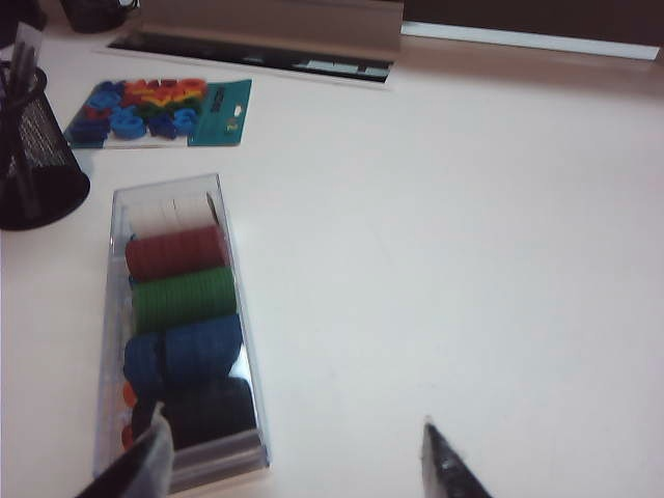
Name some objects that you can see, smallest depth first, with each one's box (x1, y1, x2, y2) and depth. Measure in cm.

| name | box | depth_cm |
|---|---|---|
| clear plastic box | [93, 174, 269, 492] | 22.3 |
| black tape roll | [132, 378, 256, 449] | 22.6 |
| blue tape roll | [123, 334, 165, 398] | 24.6 |
| blue tape roll | [164, 314, 243, 389] | 25.0 |
| green tape roll | [133, 268, 237, 334] | 27.5 |
| red tape roll | [126, 225, 229, 282] | 30.4 |
| white tape roll | [128, 194, 217, 239] | 33.0 |
| black mesh pen holder | [0, 68, 90, 230] | 36.4 |

